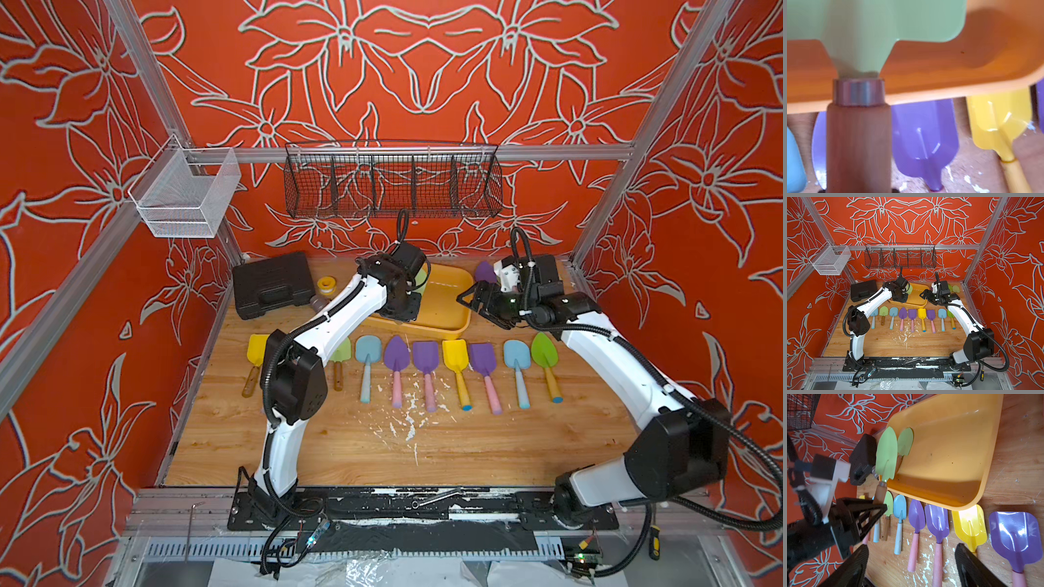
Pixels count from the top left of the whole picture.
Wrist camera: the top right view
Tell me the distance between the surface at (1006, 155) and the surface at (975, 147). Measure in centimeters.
3.1cm.
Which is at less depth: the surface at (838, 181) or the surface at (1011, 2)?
The surface at (838, 181).
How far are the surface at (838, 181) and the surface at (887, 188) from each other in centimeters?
1.5cm.
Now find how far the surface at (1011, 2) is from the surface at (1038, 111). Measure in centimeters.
11.8cm.
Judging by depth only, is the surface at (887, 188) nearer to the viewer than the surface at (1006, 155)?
Yes.
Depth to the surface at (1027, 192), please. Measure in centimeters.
29.2cm.
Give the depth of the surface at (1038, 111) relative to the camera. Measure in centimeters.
30.0cm.
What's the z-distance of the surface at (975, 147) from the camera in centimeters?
28.9cm.
